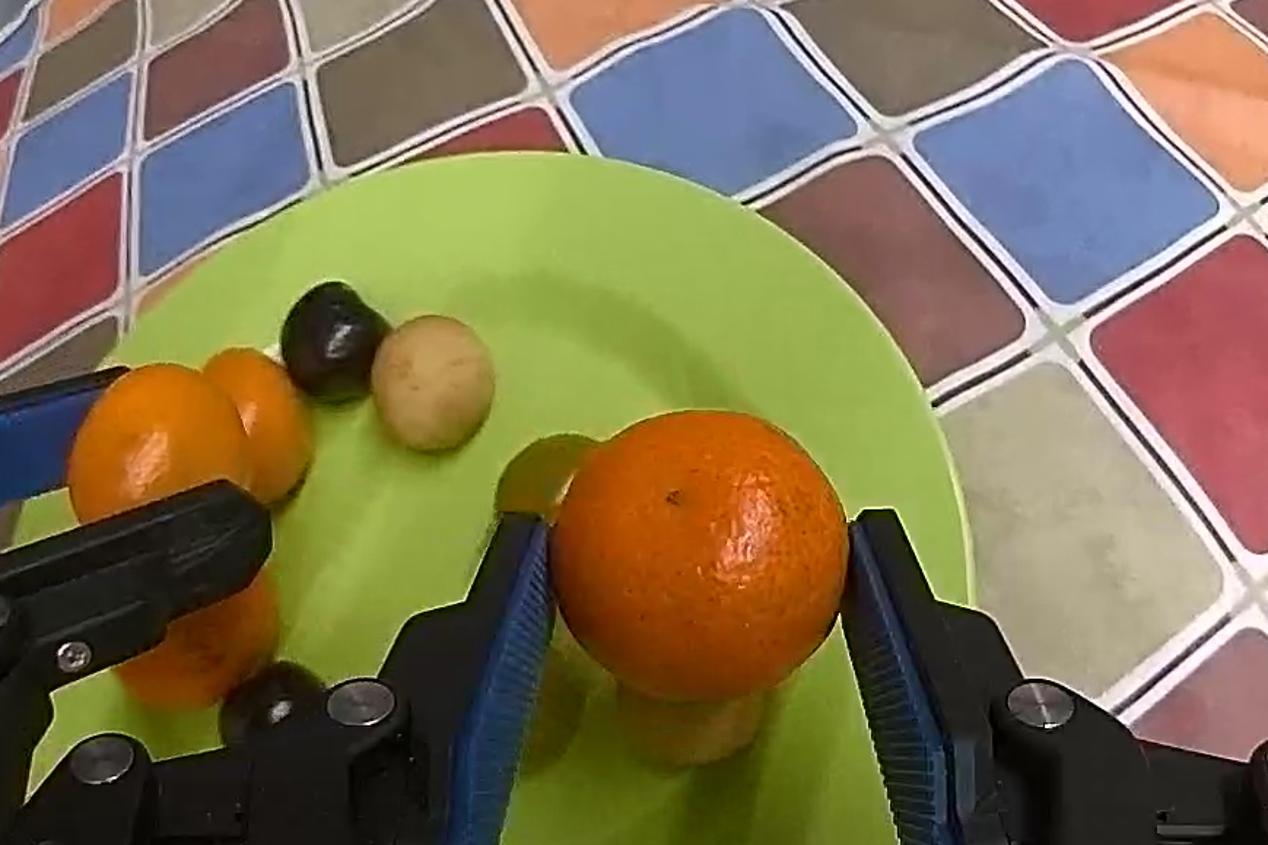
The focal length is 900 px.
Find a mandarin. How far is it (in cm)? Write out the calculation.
Location: (696, 527)
Endpoints: (552, 556), (847, 556)
Size in the image = 847 - 552 = 295 px
Actual size: about 3.8 cm
Depth = focal length * actual size / size in the image = 900 * 3.8 / 295 = 11.6 cm
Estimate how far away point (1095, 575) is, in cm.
16.5
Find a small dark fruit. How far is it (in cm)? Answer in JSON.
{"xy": [331, 336], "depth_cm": 19.3}
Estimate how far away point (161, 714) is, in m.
0.157
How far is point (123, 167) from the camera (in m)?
0.287
